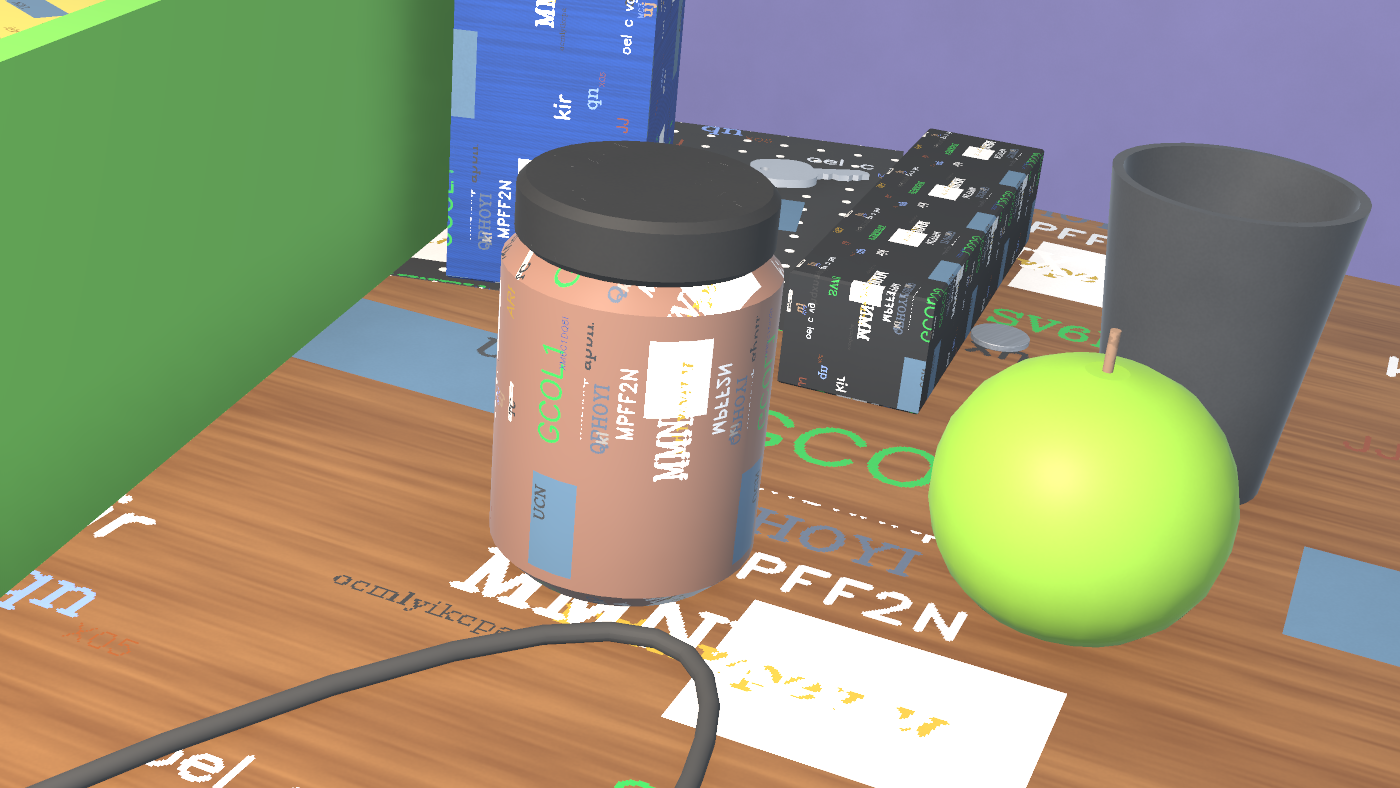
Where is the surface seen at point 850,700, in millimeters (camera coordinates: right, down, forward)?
(33, 68, 400)

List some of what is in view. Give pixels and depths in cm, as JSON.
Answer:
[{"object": "coin", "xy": [1000, 337], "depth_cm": 59.3}, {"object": "jar", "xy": [634, 369], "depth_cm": 39.3}]

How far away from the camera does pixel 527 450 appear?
1.353 ft

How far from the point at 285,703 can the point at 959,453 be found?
0.16 meters

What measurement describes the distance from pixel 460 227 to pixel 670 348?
21.9cm

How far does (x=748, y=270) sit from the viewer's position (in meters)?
0.40

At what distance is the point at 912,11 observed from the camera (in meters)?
1.04

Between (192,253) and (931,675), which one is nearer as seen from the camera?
(931,675)

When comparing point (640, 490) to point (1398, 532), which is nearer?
point (640, 490)

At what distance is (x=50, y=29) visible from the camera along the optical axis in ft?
1.29

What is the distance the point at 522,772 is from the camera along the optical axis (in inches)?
14.41

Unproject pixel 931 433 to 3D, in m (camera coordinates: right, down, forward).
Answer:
(0.068, 0.012, 0.527)

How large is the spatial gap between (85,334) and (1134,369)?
24.4cm

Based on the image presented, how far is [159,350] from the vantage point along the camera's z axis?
1.496ft

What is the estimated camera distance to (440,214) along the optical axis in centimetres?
63.5

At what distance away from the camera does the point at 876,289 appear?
527 millimetres

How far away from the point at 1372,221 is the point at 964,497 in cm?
66.1
